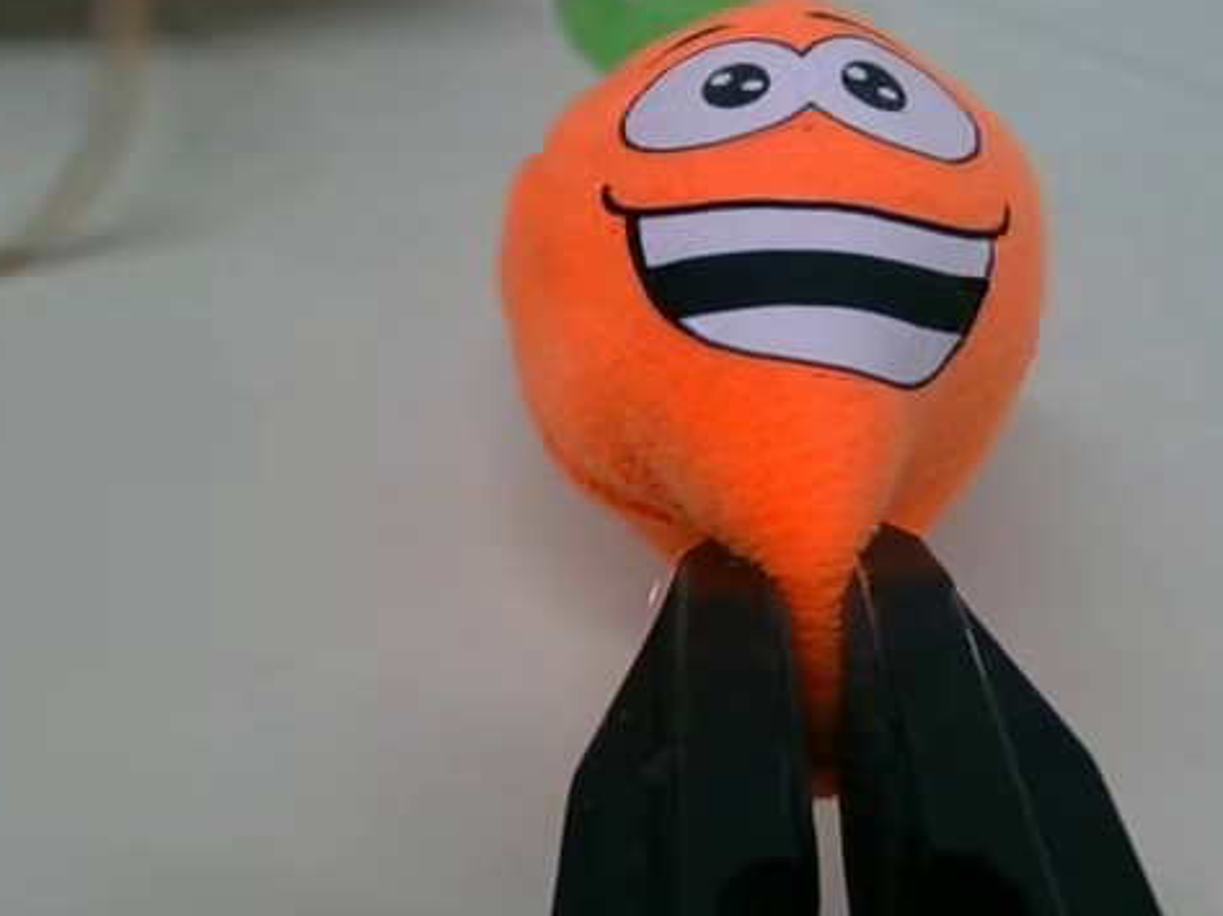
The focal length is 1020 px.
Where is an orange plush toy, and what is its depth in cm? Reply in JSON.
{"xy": [774, 241], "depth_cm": 9.6}
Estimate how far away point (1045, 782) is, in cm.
6.6
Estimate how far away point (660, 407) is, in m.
0.093
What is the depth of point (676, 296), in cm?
9.6
